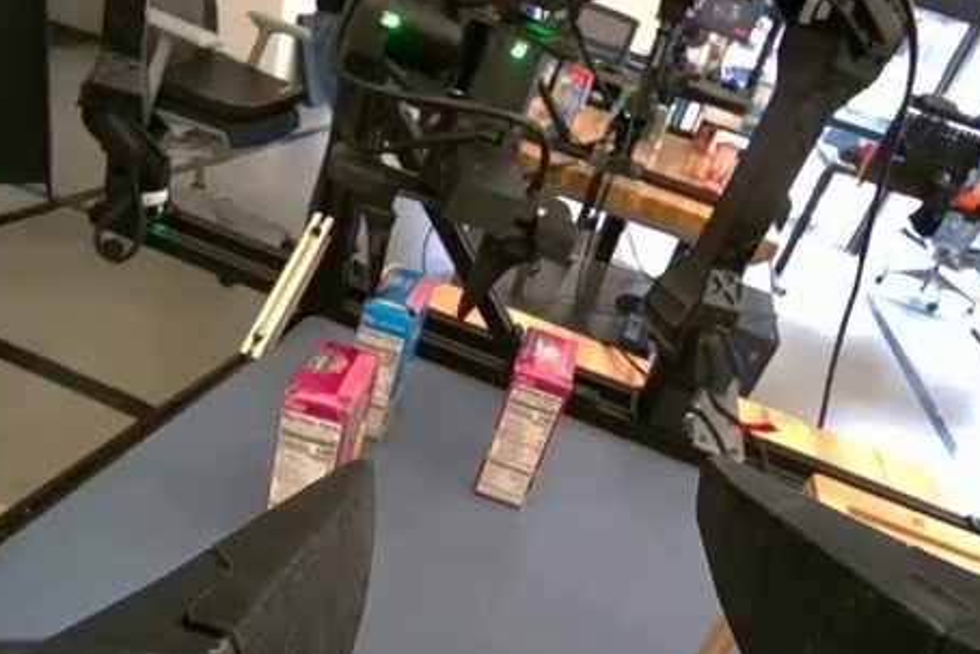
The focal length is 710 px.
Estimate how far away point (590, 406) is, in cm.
68.7
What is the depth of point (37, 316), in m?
1.976
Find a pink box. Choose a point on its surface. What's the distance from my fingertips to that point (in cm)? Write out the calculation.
Where the fingertips would meet: pixel (556, 495), depth ≈ 10.9 cm
Pink box: pixel (547, 359), depth ≈ 51.6 cm
Ahead = object depth - fingertip depth = 51.6 - 10.9 = 40.7 cm
Right of the fingertips ≈ 3.3 cm
Down from the fingertips ≈ -3.1 cm
Straight-line distance = √(ahead² + right² + down²) = √(40.7² + 3.3² + (-3.1)²) = 41.0 cm
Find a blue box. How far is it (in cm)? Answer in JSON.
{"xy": [398, 307], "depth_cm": 51.8}
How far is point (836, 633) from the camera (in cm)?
7.9
